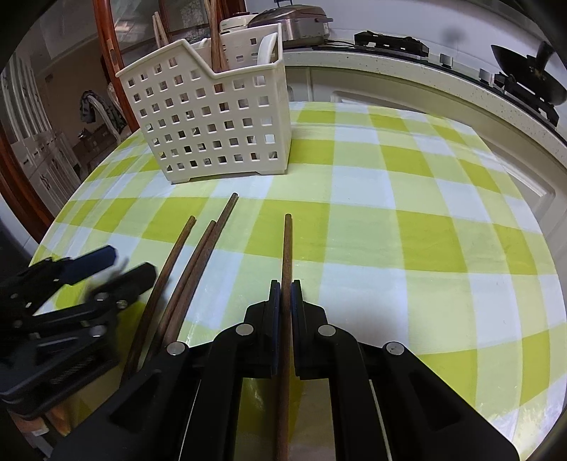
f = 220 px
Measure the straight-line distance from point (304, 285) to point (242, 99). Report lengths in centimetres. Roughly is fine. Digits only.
15
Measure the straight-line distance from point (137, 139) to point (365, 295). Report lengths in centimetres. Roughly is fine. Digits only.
55
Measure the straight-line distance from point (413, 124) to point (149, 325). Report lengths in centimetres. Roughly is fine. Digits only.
42
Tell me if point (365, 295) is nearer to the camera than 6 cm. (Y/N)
N
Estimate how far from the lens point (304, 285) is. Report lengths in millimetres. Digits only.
135
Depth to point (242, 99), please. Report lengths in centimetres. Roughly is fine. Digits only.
15
